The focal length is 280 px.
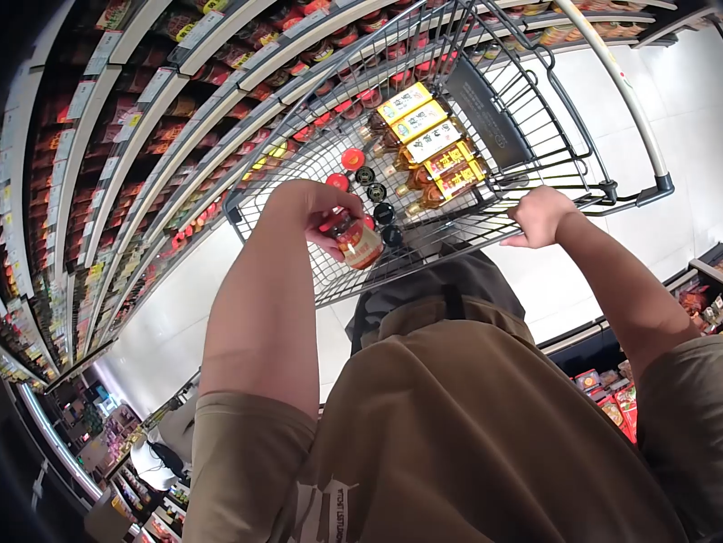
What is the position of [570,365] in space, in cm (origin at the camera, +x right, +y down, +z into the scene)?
(104.3, 47.8, 105.4)

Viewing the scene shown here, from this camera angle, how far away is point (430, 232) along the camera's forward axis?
2.537 ft

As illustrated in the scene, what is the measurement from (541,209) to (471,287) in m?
0.23

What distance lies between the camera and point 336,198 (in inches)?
15.46

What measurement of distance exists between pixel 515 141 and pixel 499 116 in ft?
0.21

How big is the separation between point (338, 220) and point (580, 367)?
137.0 centimetres

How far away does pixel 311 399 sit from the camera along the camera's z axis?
0.20 metres

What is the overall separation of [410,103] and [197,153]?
72.6cm

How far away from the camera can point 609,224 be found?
3.243 ft

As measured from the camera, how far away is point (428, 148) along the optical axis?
0.67 m

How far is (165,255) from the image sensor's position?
151.5 cm

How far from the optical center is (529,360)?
0.25m

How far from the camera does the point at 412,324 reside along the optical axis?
1.659 ft

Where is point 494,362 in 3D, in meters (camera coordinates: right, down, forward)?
(0.143, 0.100, 0.268)

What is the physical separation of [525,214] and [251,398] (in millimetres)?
436

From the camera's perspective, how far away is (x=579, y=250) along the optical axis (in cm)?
27.7

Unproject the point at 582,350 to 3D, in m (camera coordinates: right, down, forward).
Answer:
(1.096, 0.401, 1.028)

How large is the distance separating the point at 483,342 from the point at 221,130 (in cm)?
94.6
